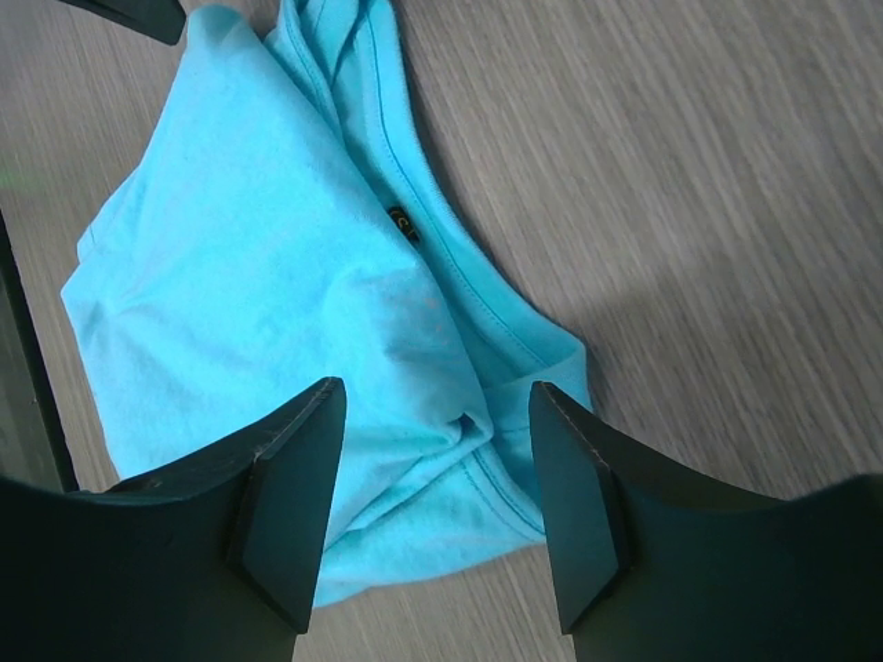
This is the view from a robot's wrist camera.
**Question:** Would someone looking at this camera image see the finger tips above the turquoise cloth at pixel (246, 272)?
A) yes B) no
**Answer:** B

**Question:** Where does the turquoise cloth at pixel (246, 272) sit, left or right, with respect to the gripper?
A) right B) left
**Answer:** B

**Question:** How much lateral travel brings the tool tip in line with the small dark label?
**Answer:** 1.6 cm left.

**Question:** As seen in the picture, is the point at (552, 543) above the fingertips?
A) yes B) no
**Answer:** B

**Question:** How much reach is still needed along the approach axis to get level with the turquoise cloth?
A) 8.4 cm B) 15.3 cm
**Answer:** A

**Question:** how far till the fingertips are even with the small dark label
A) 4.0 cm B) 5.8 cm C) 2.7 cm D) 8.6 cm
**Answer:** D

